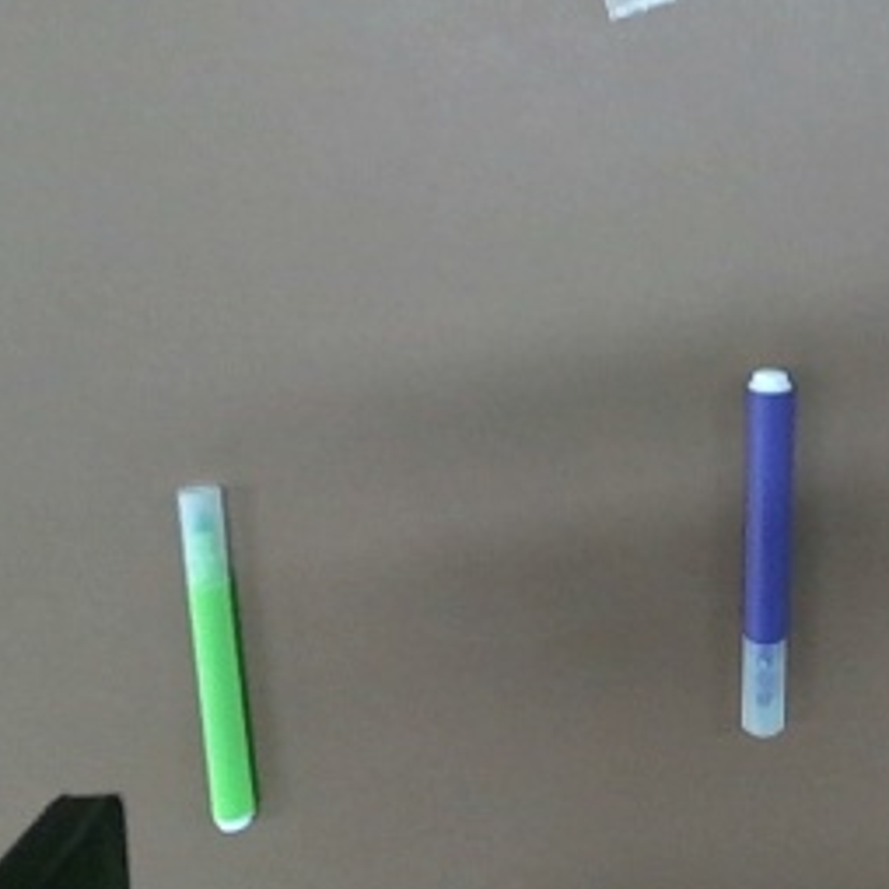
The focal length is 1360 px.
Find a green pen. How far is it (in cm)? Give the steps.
Pixel: (218, 663)
Opposite edges: (198, 484), (238, 831)
Apparent size = √((238 − 198)² + (831 − 484)²) = 349 px
Physical size ≈ 13.6 cm
Depth = focal length × physical size ÷ apparent size = 1360 × 13.6 ÷ 349 = 53.0 cm
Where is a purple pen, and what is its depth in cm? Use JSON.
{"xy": [768, 551], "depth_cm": 48.0}
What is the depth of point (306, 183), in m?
0.480
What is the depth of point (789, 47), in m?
0.459
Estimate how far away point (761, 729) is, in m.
0.495
